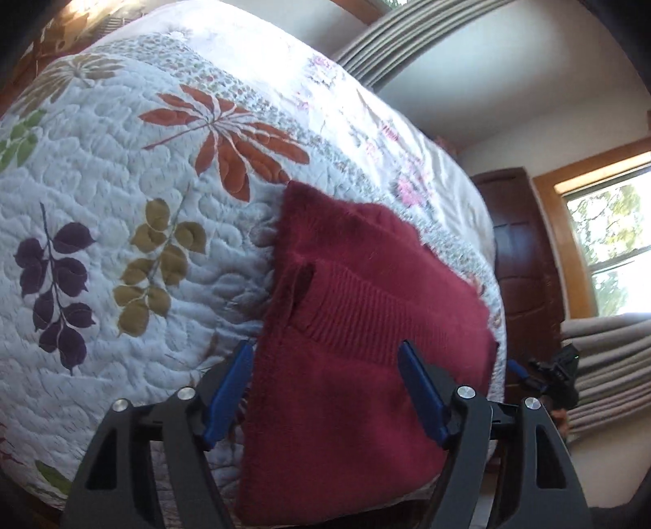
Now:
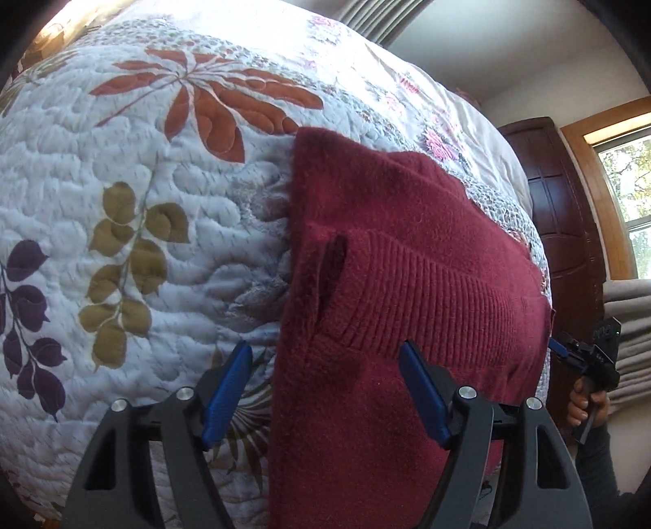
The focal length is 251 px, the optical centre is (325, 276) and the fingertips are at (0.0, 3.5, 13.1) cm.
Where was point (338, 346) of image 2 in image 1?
[303, 336]
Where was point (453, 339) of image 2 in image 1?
[387, 348]
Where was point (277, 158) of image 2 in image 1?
[271, 201]
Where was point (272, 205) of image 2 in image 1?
[265, 236]
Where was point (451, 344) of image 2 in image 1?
[385, 352]
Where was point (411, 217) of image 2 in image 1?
[364, 254]
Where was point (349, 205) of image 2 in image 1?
[318, 242]
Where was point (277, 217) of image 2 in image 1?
[267, 245]
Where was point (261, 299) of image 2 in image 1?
[250, 301]
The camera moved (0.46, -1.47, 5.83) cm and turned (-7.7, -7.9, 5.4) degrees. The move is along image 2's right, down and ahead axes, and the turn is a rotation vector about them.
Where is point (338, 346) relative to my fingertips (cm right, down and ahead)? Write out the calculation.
In image 1: (303, 336)
Lens distortion: small
Corrected for the turn = (303, 336) rotated by (7.7, 7.9, -5.4) degrees = (342, 301)
Disparity in y = 301 - 346 = -45 px
Pixels from centre = 301 - 276 = 25 px
Depth = (focal length * move down - pixels from centre * move ahead) / disparity = (251 * (-1.47) - 25 * 5.83) / (-45) = (-368.97 - 145.75) / (-45) = -514.72 / (-45) = 11.4 cm
Right of the camera = (x - centre x) * depth / focal length = (338 - 325) * 11.4 / 251 = 0.6 cm
Down from the camera = (y - centre y) * depth / focal length = (346 - 276) * 11.4 / 251 = 3.2 cm
Offset = (right, down, depth) - fingertips = (0.6, 3.2, 11.4) - (0.0, 3.5, 13.1) = (0.6, -0.3, -1.7) cm
Between the fingers? yes
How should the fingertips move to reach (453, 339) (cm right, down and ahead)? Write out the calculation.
In image 1: (387, 348)
Lens distortion: too large to triangulate
Depth ~ 14.4 cm
Right of the camera ~ 8.3 cm
Down from the camera ~ 4.1 cm
Offset = (right, down, depth) - fingertips = (8.3, 4.1, 14.4) - (0.0, 3.5, 13.1) = (8.3, 0.6, 1.3) cm
Between the fingers? no
